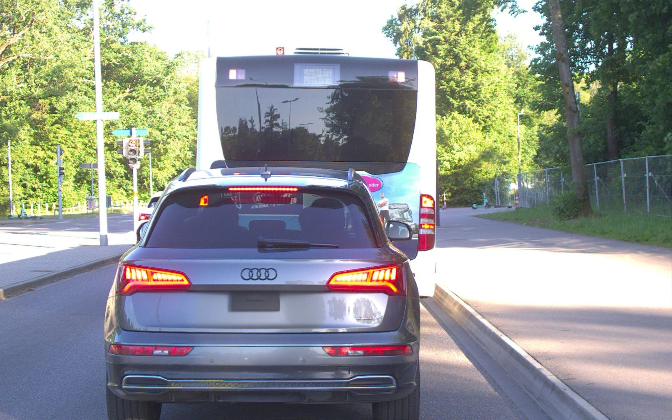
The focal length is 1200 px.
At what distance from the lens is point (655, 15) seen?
129 ft

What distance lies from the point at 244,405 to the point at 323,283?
2.65 ft

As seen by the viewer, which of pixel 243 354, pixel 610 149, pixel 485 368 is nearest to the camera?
pixel 243 354

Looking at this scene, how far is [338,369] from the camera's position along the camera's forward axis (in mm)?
6484

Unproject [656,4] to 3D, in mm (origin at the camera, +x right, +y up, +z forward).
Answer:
(10732, 6676, 39933)

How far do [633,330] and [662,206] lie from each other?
2686 centimetres

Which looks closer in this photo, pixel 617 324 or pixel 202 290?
pixel 202 290

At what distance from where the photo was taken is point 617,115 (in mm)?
53010

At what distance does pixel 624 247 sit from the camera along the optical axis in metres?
24.6

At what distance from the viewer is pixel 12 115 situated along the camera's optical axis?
67468 millimetres

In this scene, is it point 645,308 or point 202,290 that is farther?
point 645,308

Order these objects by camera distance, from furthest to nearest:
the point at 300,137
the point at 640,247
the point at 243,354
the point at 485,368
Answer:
the point at 640,247, the point at 300,137, the point at 485,368, the point at 243,354

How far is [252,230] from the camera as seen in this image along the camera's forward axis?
672 cm

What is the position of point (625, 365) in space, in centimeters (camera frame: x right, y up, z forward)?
(224, -121, 920)

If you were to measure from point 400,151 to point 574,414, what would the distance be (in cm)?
511

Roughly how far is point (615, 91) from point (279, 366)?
4194 cm

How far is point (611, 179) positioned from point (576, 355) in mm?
35432

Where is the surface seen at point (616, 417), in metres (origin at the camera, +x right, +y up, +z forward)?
(1.71, -1.27, 7.25)

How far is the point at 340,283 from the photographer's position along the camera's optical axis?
260 inches

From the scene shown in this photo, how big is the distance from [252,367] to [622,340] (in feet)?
16.4

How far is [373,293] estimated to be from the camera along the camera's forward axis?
6.62m

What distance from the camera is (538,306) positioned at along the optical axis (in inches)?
536

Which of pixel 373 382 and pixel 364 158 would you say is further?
pixel 364 158
